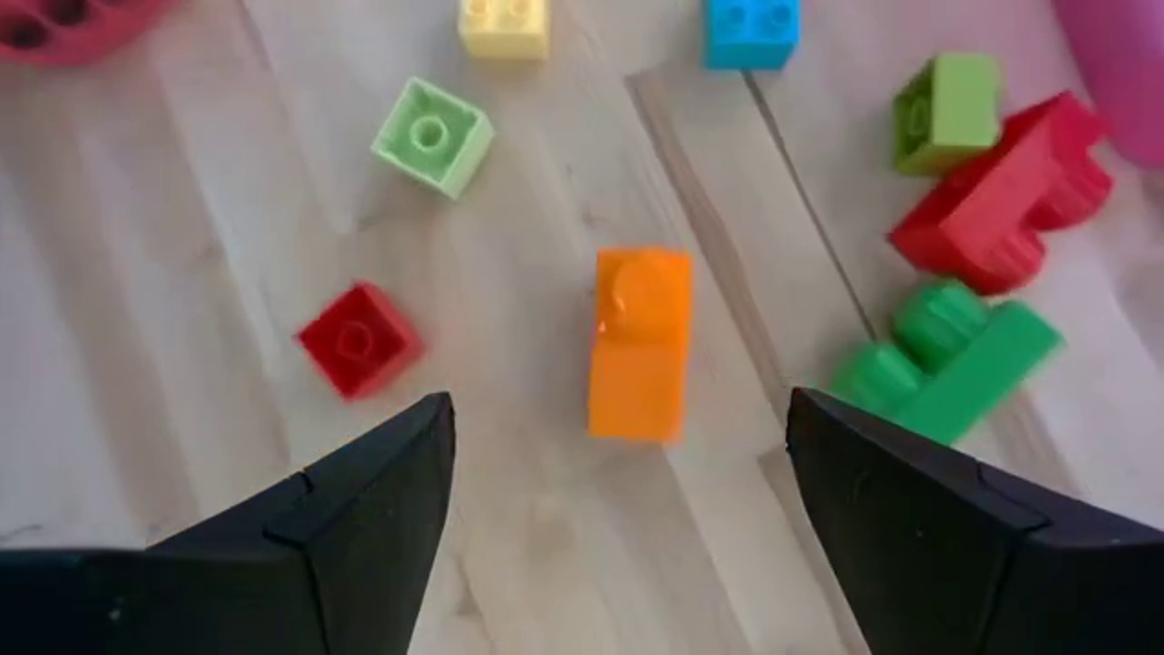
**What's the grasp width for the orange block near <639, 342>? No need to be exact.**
3 cm

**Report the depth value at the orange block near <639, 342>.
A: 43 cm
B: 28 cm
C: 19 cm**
C: 19 cm

